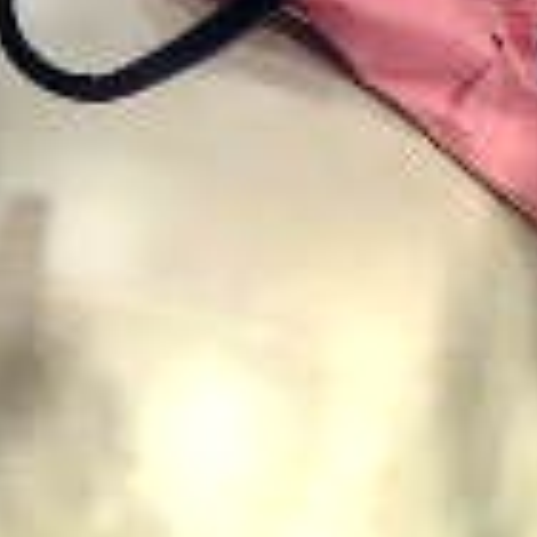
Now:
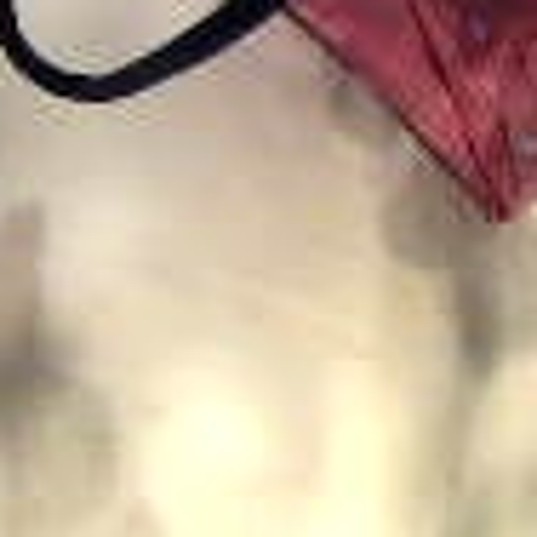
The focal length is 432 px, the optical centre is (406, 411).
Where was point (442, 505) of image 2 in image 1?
[443, 513]
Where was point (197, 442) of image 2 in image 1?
[194, 464]
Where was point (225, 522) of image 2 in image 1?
out of view
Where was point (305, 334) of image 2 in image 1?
[302, 349]
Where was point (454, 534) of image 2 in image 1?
out of view
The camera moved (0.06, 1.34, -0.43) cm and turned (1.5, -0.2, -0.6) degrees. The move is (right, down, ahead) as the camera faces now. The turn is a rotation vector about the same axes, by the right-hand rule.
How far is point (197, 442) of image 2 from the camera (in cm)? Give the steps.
In image 1: (194, 464)
Lens distortion: too large to triangulate
Depth by eye ~ 18.9 cm
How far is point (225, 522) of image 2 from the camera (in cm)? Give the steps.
In image 1: out of view, so can't triangulate
Depth by eye ~ 20.4 cm
